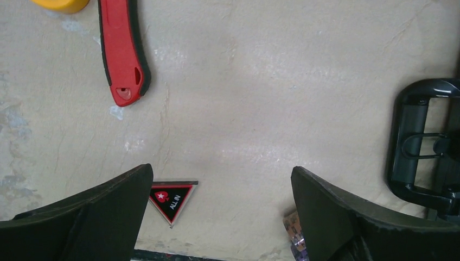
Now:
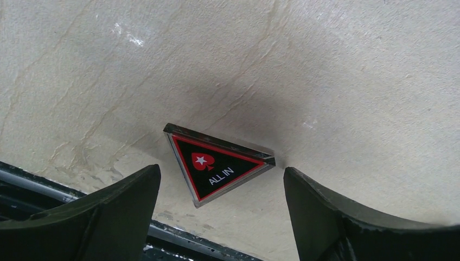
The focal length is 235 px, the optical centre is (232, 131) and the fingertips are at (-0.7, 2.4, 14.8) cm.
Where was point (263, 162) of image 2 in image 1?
[191, 185]
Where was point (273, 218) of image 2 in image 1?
[222, 222]
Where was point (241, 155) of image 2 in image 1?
[178, 185]
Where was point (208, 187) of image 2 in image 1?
[171, 212]
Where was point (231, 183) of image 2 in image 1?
[182, 204]
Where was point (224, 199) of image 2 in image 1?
[187, 218]
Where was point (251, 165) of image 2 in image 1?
[186, 189]
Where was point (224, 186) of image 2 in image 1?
[180, 208]
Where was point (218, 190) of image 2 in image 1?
[178, 212]
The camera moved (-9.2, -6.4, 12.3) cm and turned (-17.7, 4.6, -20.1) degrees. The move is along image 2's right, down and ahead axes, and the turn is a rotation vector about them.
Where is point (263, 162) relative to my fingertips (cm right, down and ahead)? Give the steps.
In image 1: (191, 185)
Lens distortion: small
Corrected for the turn = (191, 185) rotated by (17.7, -4.6, 20.1) degrees = (169, 92)
Disparity in x = 169 - 263 = -94 px
Pixels from centre = 169 - 232 = -63 px
Depth = (focal length * move right - pixels from centre * move ahead) / disparity = (235 * (-9.2) - (-63) * 12.3) / (-94) = (-2162 - (-774.9)) / (-94) = -1387.1 / (-94) = 14.8 cm
Right of the camera = (x - centre x) * depth / focal length = (263 - 232) * 14.8 / 235 = 2.0 cm
Down from the camera = (y - centre y) * depth / focal length = (162 - 131) * 14.8 / 235 = 2.0 cm
From the fingertips = (right, down, depth) - fingertips = (2.0, 2.0, 14.8) - (-0.7, 2.4, 14.8) = (2.7, -0.4, 0.0) cm
Would closing now pinch that exact spot? maybe
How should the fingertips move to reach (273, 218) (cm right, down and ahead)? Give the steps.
In image 1: (222, 222)
Lens distortion: small
Corrected for the turn = (222, 222) rotated by (17.7, -4.6, 20.1) degrees = (188, 136)
Disparity in x = 188 - 273 = -85 px
Pixels from centre = 188 - 232 = -44 px
Depth = (focal length * move right - pixels from centre * move ahead) / disparity = (235 * (-9.2) - (-44) * 12.3) / (-85) = (-2162 - (-541.2)) / (-85) = -1620.8 / (-85) = 19.1 cm
Right of the camera = (x - centre x) * depth / focal length = (273 - 232) * 19.1 / 235 = 3.3 cm
Down from the camera = (y - centre y) * depth / focal length = (218 - 131) * 19.1 / 235 = 7.1 cm
From the fingertips = (right, down, depth) - fingertips = (3.3, 7.1, 19.1) - (-0.7, 2.4, 14.8) = (4.0, 4.7, 4.3) cm
Would closing now pinch that exact spot? no
